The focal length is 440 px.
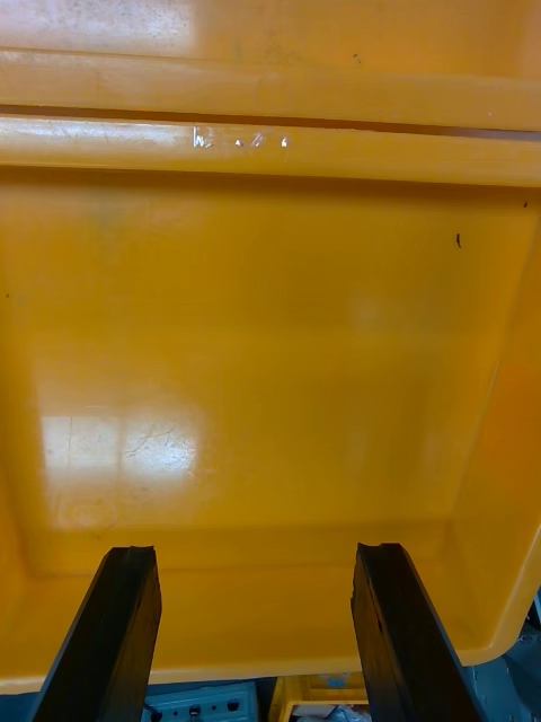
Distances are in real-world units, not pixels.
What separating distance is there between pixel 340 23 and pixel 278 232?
0.092 m

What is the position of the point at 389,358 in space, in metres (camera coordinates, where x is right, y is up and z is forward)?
(0.076, -0.005, 0.259)

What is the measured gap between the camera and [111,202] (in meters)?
0.211

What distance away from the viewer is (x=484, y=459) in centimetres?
28.2

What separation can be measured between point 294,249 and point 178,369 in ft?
0.303

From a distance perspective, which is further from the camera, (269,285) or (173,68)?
(269,285)

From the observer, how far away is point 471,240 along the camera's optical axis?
0.232 meters

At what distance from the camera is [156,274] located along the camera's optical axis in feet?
0.745

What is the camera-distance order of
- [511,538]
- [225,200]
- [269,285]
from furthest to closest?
[511,538]
[269,285]
[225,200]

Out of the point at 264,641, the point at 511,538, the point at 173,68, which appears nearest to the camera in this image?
the point at 173,68

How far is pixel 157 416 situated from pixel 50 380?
0.063m

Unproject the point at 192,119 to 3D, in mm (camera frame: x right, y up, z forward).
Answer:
(-22, 75, 142)

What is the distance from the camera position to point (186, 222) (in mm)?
217

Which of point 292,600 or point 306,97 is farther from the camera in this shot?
point 292,600

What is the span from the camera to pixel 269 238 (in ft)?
0.735

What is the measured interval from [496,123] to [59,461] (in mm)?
279

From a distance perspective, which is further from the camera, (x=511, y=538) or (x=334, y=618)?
(x=334, y=618)

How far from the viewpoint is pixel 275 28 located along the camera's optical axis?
187 millimetres

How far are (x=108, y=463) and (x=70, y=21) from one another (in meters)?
0.227

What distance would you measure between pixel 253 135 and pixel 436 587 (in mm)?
316

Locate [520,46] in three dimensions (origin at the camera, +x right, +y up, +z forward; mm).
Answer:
(117, 136, 197)

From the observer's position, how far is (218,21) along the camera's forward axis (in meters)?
0.185

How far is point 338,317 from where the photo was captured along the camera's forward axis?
0.245 meters
